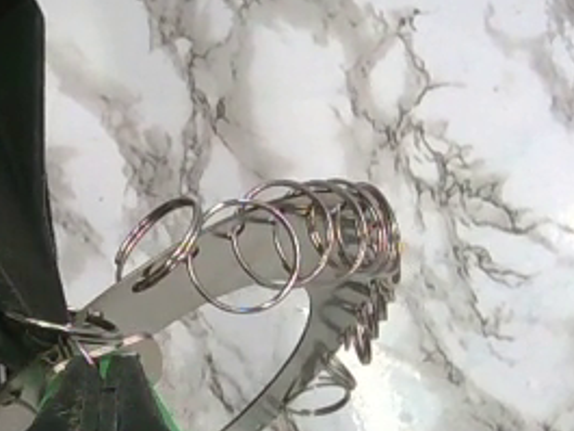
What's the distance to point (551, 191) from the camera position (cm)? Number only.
43.4

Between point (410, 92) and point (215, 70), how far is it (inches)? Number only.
4.2

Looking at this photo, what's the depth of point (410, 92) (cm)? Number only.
46.9

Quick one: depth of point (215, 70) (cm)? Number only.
48.5

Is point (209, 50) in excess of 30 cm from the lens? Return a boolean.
True

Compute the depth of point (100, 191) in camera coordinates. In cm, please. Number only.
44.9

